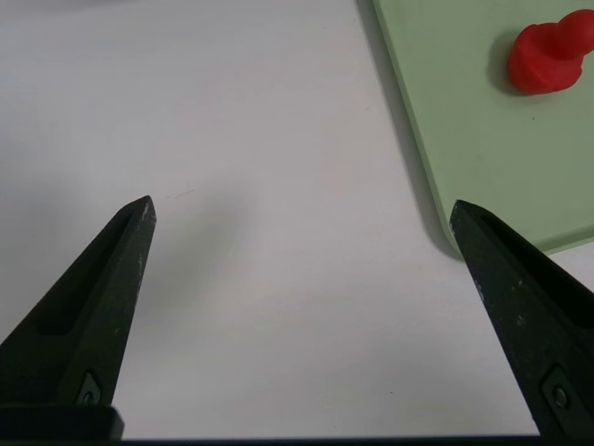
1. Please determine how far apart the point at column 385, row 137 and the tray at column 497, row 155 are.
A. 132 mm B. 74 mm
B
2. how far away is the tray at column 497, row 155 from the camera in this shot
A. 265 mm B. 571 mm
A
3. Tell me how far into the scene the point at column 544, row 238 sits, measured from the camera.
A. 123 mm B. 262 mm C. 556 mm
B
